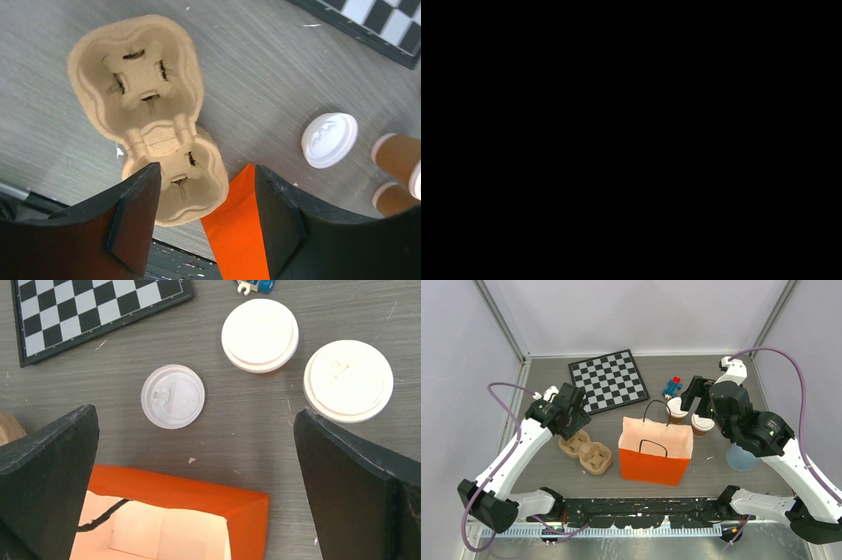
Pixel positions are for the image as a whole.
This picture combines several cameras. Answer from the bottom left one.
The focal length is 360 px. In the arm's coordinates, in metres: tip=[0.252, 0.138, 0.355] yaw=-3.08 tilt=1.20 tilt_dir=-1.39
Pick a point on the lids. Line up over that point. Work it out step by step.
Lids: pixel (260, 334)
Going straight down, the gripper lands at: (276, 463)
Offset right in the image ≈ 0.002 m
Offset up in the image ≈ 0.138 m
Image right, in the arm's axes = (cos(yaw), sin(yaw)) = (cos(-3.08), sin(-3.08)) = (-0.998, -0.062)
Image up, in the arm's axes = (-sin(yaw), cos(yaw)) = (0.062, -0.998)
Move = offset right · image right + offset up · image up = 0.002 · (-0.998, -0.062) + 0.138 · (0.062, -0.998) = (0.007, -0.138) m
Target = tip + move = (0.252, 0.138) + (0.007, -0.138) = (0.259, 0.000) m
Length of the move = √(0.007² + (-0.138)²) = 0.138 m
Lined up before the move (within 0.02 m)? 0.138 ≥ 0.02, so no
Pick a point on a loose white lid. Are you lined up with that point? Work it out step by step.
Loose white lid: pixel (173, 396)
Going straight down, the gripper lands at: (276, 463)
Offset right in the image ≈ -0.140 m
Offset up in the image ≈ 0.097 m
Image right, in the arm's axes = (cos(yaw), sin(yaw)) = (cos(-3.08), sin(-3.08)) = (-0.998, -0.062)
Image up, in the arm's axes = (-sin(yaw), cos(yaw)) = (0.062, -0.998)
Move = offset right · image right + offset up · image up = -0.140 · (-0.998, -0.062) + 0.097 · (0.062, -0.998) = (0.146, -0.088) m
Target = tip + move = (0.252, 0.138) + (0.146, -0.088) = (0.398, 0.050) m
Length of the move = √(0.146² + (-0.088)²) = 0.170 m
Lined up (within 0.02 m)? 0.170 ≥ 0.02, so no
